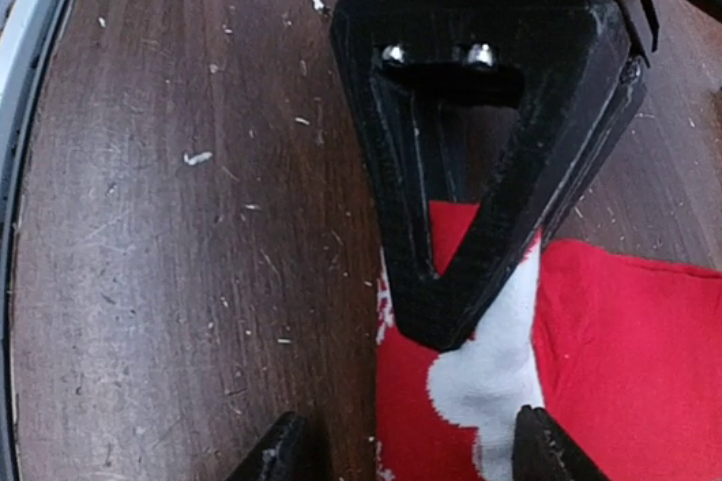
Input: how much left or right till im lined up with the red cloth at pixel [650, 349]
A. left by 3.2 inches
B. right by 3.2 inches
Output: B
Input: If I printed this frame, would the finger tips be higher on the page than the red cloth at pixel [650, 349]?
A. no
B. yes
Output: A
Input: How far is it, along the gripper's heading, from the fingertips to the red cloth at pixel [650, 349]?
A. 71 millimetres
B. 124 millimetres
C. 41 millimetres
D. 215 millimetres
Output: C
